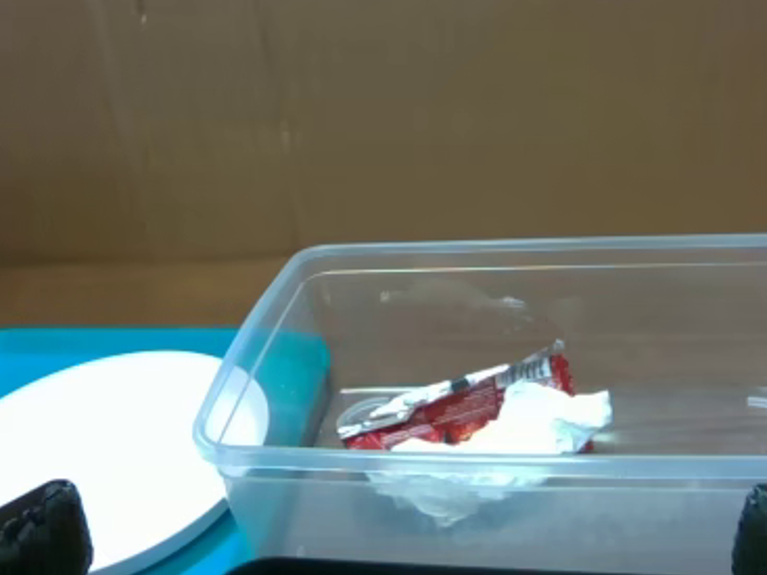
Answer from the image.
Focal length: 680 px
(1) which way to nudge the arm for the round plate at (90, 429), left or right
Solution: left
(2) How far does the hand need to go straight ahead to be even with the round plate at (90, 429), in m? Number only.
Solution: 0.260
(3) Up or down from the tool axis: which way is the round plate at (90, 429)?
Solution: down
